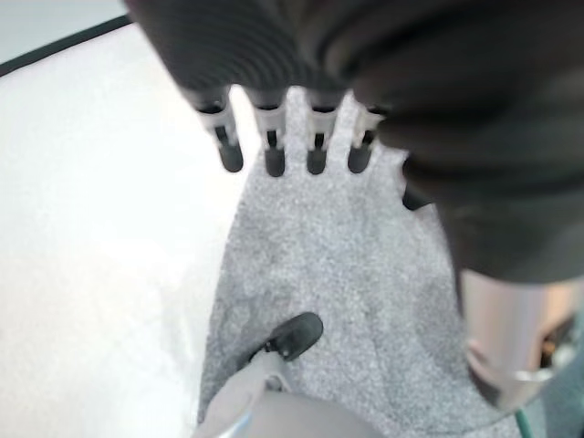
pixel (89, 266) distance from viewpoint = 65.6 cm
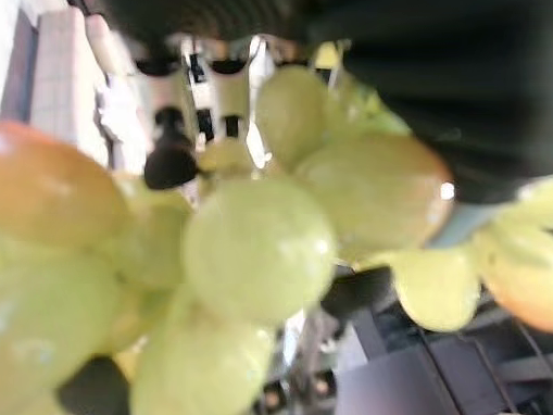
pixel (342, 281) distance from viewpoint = 12.2 cm
